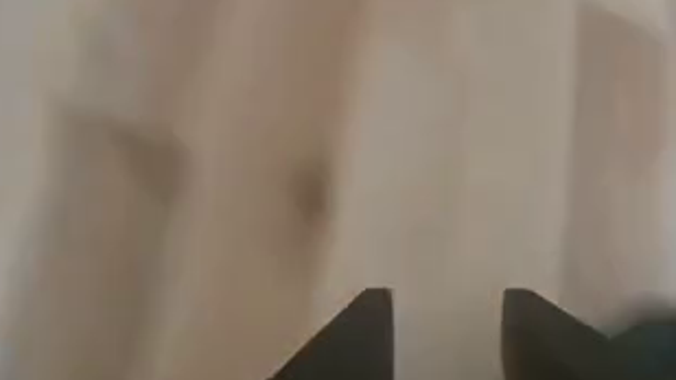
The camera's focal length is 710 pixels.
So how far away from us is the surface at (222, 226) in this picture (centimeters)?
It's 20.9 cm away.
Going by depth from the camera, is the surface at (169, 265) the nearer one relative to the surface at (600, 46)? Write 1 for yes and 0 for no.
1
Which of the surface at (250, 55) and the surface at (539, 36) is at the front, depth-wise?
The surface at (250, 55) is closer to the camera.
